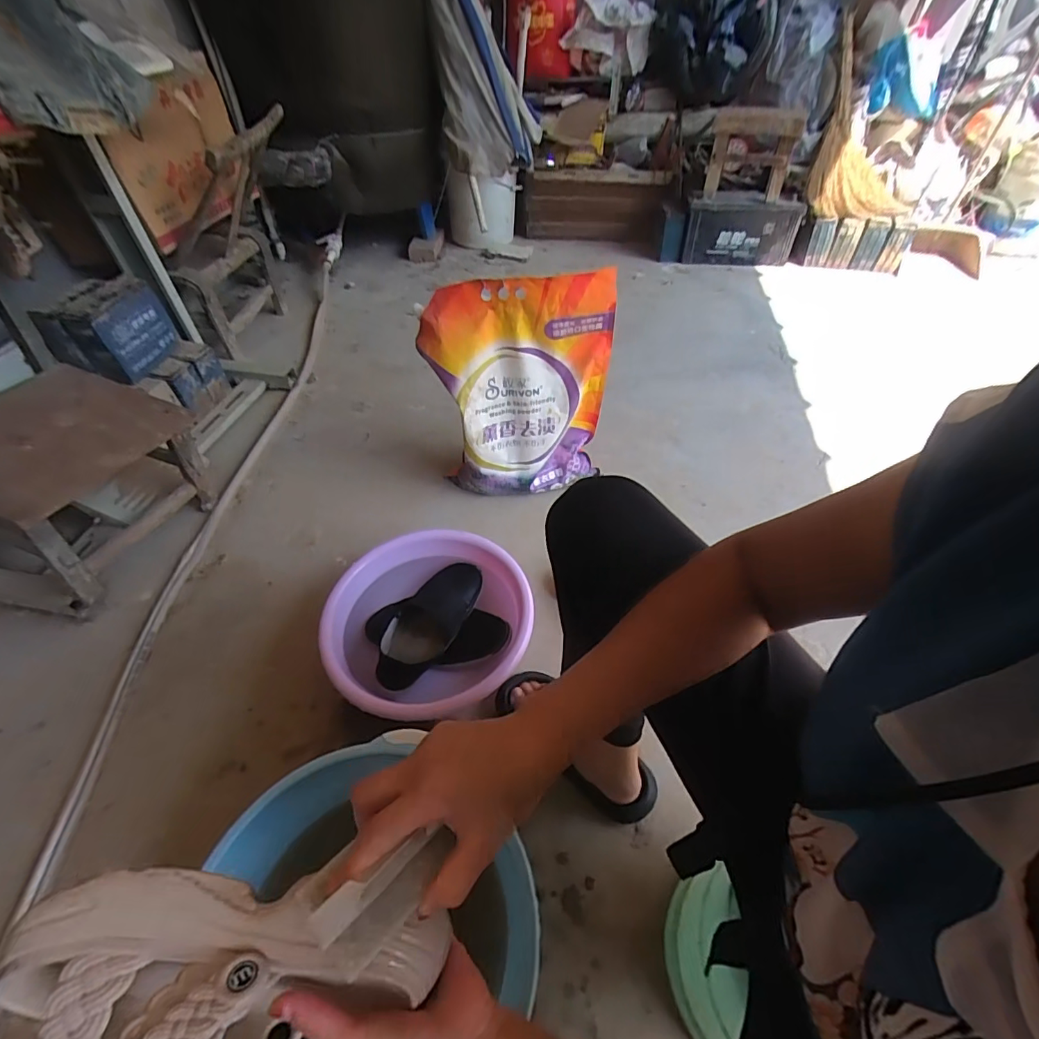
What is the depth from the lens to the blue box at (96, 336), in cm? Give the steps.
Edges: (57, 360), (162, 303)
True span parallel to the image plane ≈ 27.7 cm
Apparent span = √((162 - 57)² + (360 - 303)²) = 119 px
Focal length ≈ 510 px
Depth = focal length × true span / apparent span = 510 × 27.7 / 119 = 118.7 cm
